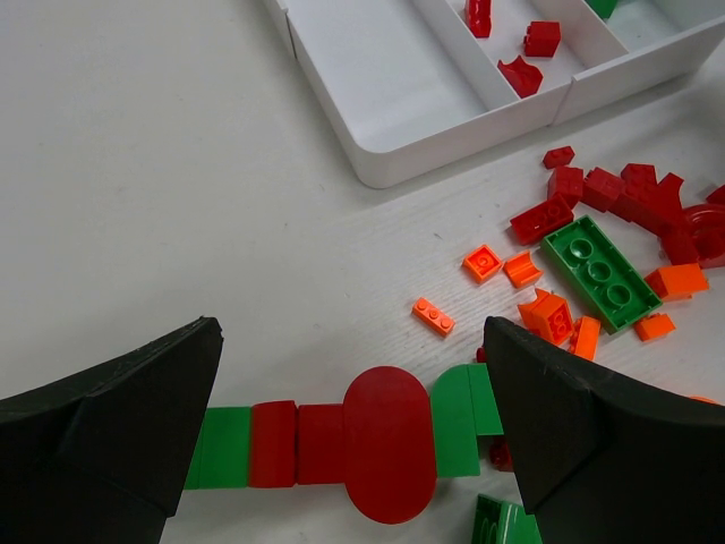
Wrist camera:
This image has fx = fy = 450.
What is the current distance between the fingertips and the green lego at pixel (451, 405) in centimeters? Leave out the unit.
7.4
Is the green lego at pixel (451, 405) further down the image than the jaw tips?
yes
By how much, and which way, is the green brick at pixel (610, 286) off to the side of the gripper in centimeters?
right: 14.0
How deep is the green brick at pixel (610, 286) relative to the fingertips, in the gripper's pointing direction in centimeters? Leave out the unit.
6.7
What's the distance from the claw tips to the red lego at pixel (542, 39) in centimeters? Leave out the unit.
26.9
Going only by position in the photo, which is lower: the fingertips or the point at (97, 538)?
the point at (97, 538)
